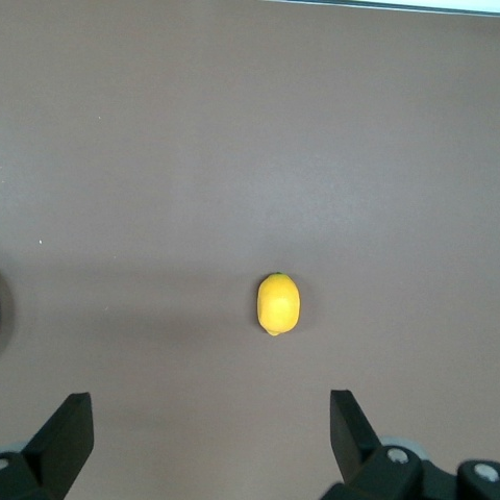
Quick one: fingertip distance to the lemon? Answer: 40.7 centimeters.
